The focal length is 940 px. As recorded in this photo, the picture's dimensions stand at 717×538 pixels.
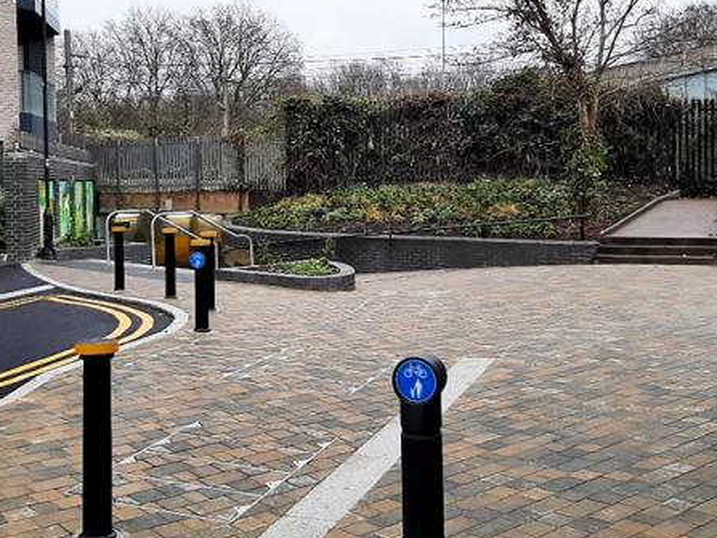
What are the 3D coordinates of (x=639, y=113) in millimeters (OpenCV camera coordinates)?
(7511, -4169, 25074)

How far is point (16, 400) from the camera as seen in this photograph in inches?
291

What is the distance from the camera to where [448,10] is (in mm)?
24223

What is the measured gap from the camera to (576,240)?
19277 mm

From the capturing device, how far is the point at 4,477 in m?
5.47

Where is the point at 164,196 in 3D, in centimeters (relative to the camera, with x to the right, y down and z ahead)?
(-604, -225, 2909)

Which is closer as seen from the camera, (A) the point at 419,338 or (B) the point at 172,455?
(B) the point at 172,455

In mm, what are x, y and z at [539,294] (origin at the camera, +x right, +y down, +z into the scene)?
(2576, 358, 13457)

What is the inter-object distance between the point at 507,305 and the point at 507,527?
7.75m

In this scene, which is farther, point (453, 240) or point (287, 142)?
point (287, 142)

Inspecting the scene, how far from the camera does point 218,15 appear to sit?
5546cm

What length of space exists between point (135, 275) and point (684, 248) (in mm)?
10081

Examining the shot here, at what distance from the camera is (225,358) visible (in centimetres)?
896

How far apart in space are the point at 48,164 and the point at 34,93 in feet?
22.2

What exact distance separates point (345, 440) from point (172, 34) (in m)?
53.8

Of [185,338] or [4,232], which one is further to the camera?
[4,232]

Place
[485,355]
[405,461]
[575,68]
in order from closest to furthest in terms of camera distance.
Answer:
[405,461] < [485,355] < [575,68]

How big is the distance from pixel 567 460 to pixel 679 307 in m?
6.56

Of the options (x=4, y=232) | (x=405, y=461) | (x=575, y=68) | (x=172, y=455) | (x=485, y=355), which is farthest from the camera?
(x=575, y=68)

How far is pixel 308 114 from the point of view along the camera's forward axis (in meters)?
27.4

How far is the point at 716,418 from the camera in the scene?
21.2ft

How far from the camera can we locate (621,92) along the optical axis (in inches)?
998

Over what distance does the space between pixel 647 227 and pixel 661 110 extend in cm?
633
